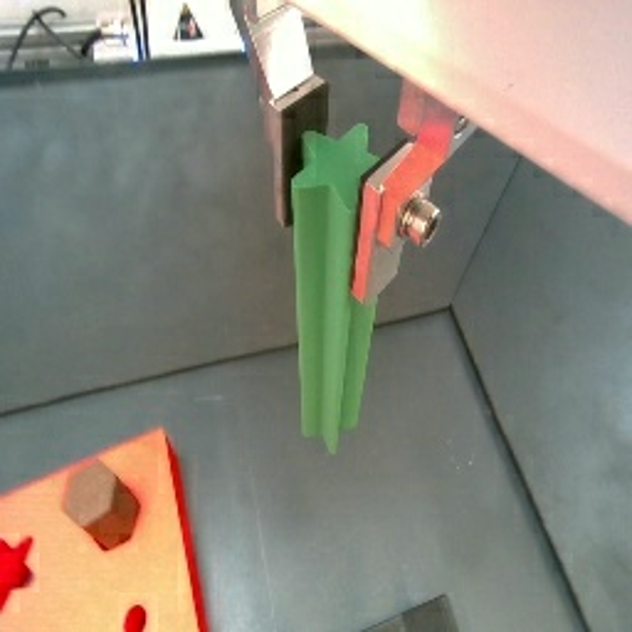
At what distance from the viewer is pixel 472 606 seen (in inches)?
12.65

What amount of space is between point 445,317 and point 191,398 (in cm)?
28.9

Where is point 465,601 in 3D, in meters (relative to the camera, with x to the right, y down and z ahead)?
(0.132, 0.179, 0.322)

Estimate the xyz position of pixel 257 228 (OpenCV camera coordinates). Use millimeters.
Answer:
(-49, -66, 379)

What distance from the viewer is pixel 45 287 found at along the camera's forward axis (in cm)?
34.4

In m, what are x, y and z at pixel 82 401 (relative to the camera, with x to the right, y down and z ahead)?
(-0.219, 0.060, 0.372)

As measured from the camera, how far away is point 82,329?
358 mm

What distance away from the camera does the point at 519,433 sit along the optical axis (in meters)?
0.372

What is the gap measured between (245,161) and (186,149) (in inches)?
2.12

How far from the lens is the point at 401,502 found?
354 mm

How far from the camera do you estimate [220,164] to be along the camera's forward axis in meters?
0.360

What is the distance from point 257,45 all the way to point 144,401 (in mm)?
323

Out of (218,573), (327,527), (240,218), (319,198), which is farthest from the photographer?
(240,218)

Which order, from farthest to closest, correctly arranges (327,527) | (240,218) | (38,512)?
1. (240,218)
2. (327,527)
3. (38,512)

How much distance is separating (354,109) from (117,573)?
356 millimetres

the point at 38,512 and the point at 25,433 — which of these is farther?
the point at 25,433

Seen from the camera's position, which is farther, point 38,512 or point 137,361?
point 137,361

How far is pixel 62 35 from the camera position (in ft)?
2.137

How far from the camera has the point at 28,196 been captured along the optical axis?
32.9 centimetres

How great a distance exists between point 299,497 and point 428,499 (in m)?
0.119

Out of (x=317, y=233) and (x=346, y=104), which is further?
(x=346, y=104)

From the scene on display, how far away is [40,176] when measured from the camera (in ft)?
1.077

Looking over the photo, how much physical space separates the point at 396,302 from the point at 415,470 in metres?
0.137
